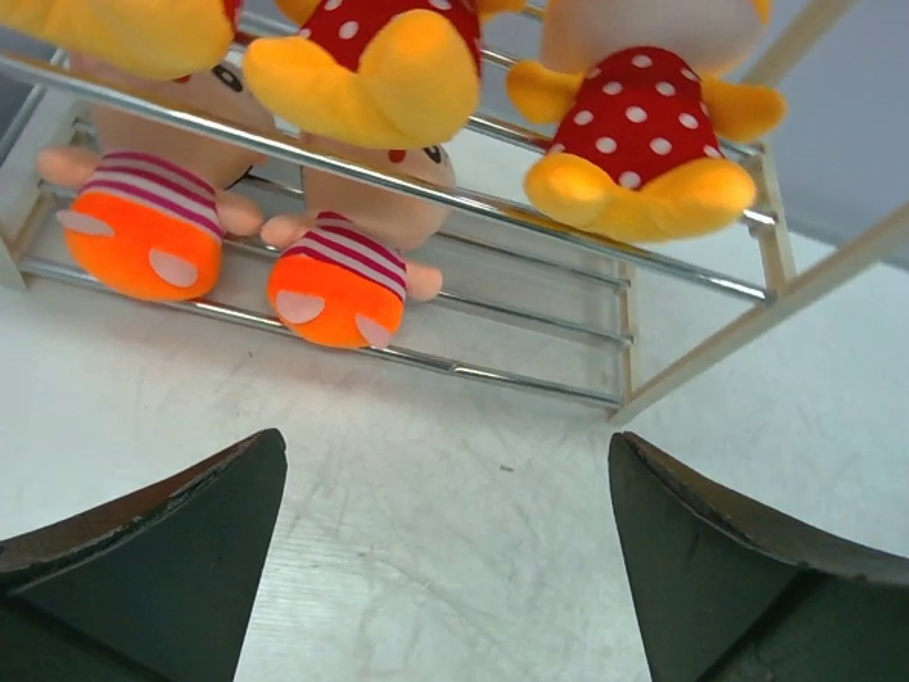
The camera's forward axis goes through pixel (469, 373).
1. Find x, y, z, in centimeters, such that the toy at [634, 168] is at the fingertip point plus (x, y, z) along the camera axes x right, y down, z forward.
[7.9, -10.9, 12.0]
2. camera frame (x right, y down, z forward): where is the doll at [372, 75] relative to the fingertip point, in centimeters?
[-3.2, -13.2, 8.1]
